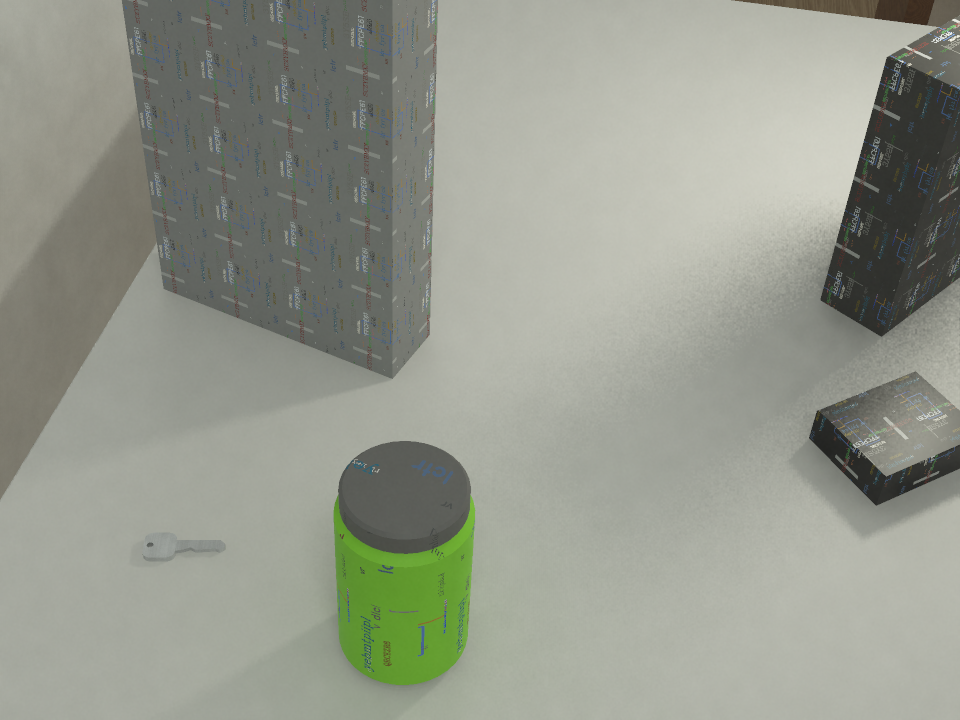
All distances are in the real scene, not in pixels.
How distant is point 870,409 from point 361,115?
15.24 inches

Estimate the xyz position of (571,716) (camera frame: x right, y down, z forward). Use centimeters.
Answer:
(5.1, 19.7, 76.0)

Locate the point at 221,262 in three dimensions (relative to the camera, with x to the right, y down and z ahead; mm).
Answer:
(-182, -69, 964)

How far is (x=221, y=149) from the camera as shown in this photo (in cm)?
89.5

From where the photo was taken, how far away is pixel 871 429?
898mm

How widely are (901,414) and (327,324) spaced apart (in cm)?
39.2

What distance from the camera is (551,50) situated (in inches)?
51.08

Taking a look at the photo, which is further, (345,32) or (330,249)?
(330,249)

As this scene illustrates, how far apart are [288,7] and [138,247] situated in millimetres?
631

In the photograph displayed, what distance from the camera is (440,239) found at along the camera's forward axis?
3.523ft

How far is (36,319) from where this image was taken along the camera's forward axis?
1171mm

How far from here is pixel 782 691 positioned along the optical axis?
778 mm

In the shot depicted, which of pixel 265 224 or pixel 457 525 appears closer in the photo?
pixel 457 525

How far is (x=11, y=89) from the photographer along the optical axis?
1062mm

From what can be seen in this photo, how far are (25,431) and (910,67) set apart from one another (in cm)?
77.6

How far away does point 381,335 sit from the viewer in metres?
0.93

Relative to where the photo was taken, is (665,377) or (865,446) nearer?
(865,446)

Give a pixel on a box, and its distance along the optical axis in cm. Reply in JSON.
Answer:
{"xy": [891, 437], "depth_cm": 89.4}
